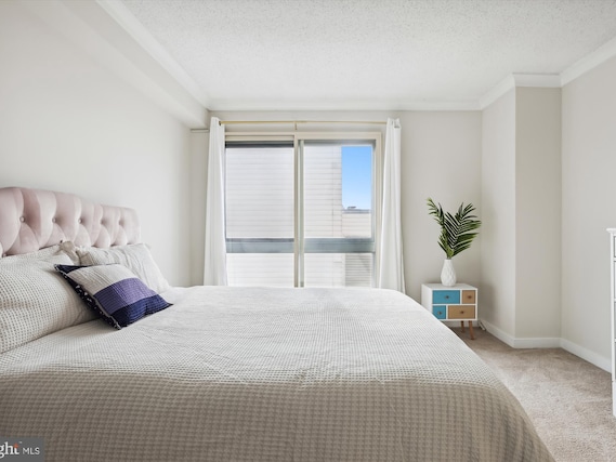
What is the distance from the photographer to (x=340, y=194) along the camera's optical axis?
413 cm

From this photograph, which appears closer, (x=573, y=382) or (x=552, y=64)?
(x=573, y=382)

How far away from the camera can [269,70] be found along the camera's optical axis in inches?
127

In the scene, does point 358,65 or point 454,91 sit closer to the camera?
point 358,65

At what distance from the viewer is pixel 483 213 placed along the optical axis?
395 cm

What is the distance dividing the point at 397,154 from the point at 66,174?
3.00m

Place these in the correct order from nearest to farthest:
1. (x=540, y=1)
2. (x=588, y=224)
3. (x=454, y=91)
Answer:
1. (x=540, y=1)
2. (x=588, y=224)
3. (x=454, y=91)

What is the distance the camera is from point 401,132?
159 inches

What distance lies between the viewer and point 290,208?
13.6 feet

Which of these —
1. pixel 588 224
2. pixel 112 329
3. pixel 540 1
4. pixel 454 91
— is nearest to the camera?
pixel 112 329

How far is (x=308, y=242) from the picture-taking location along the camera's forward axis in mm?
4146

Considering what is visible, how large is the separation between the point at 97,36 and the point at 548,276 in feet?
13.0

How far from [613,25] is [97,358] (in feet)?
11.7

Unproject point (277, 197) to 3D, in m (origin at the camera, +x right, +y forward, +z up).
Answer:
(-0.34, 4.17, 0.38)

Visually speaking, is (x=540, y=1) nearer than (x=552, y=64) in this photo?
Yes

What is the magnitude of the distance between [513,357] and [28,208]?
3.57 metres

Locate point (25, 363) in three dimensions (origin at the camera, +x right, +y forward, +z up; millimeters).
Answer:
(-873, 1150, -409)

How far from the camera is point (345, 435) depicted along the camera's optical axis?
96cm

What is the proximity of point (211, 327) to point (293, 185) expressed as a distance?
2.69m

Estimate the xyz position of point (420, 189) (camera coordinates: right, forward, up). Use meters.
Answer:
(1.26, 4.04, 0.46)

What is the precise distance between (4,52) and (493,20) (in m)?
2.80

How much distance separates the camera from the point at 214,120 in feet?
13.0

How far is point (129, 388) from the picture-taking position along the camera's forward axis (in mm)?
1042
